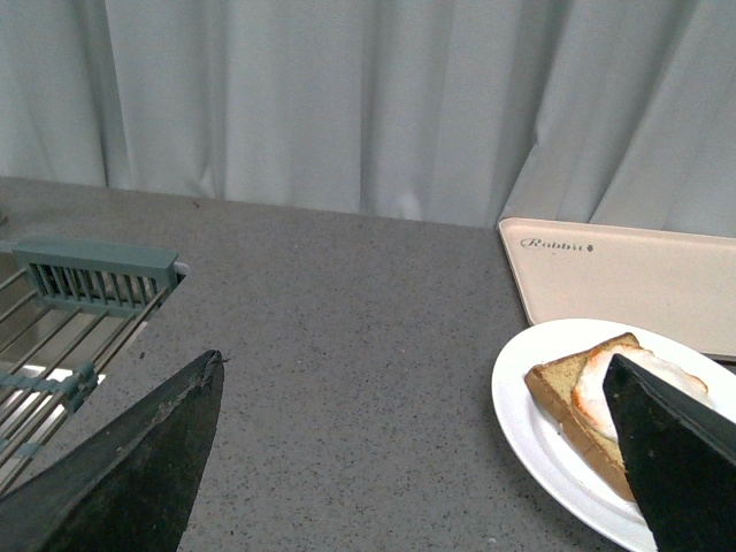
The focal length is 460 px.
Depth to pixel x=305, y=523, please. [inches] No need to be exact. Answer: About 12 inches.
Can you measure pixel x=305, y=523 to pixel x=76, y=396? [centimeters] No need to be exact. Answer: About 25 centimeters.
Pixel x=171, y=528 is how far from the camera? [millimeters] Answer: About 80 millimeters.
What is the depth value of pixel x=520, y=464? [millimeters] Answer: About 344 millimeters.
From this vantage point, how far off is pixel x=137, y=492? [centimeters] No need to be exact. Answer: About 7 centimeters.
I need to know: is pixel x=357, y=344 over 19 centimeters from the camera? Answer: Yes.
